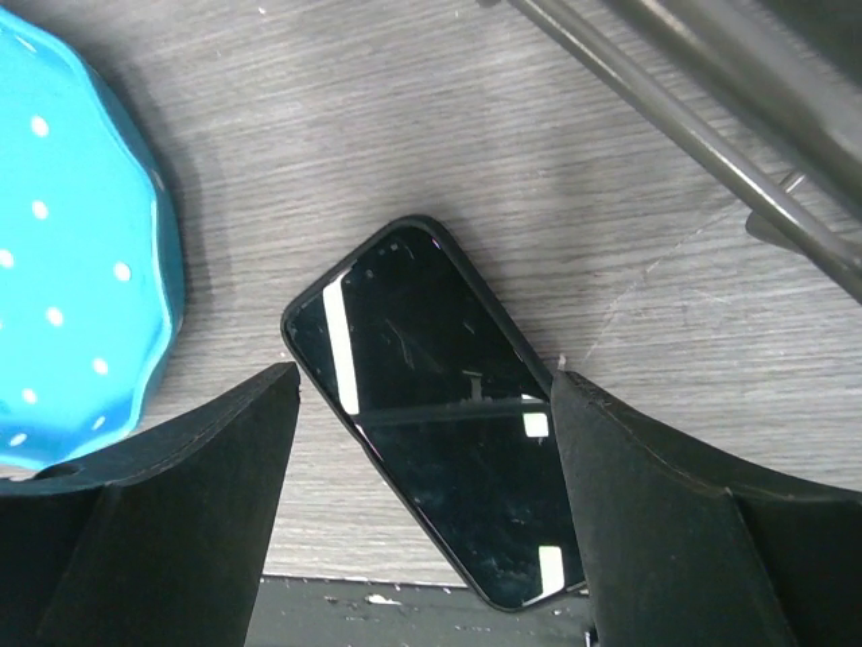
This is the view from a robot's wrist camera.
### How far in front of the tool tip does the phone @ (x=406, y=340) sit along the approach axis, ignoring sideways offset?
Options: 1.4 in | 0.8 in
1.4 in

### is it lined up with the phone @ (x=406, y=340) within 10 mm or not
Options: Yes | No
No

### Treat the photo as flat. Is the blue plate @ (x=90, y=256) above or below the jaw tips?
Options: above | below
above

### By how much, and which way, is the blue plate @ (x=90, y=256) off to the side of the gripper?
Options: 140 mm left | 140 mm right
140 mm left

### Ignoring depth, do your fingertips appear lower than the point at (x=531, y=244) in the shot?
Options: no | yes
yes

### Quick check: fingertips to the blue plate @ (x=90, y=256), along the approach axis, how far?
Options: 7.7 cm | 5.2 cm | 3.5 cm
7.7 cm

